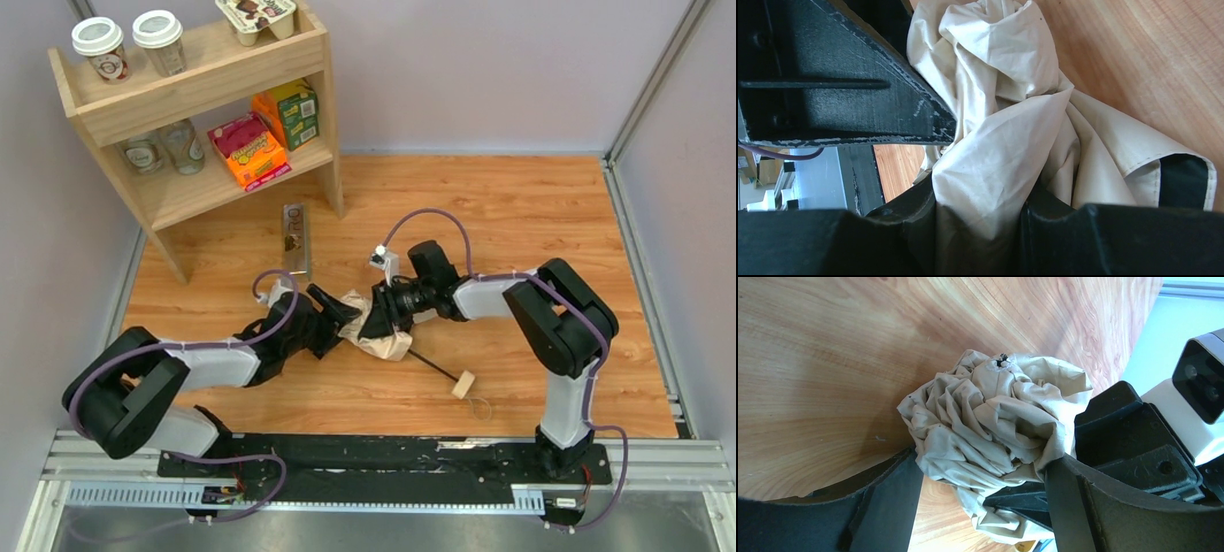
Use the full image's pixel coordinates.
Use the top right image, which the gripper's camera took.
far object the canopy seen at (996,166) vs the spot at (1101,43) ... the spot at (1101,43)
camera proximity the spot at (1098,94) vs the spot at (1030,24) ... the spot at (1030,24)
camera-to-spot at (829,58) distance ... 91 mm
viewer distance to the spot at (1205,158) ... 90 mm
